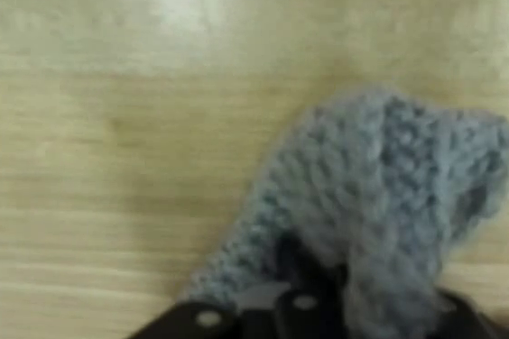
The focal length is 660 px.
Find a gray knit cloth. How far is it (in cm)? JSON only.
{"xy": [367, 188], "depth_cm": 13.0}
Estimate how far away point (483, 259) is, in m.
0.17
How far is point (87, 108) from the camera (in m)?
0.16
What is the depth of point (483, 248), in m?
0.17
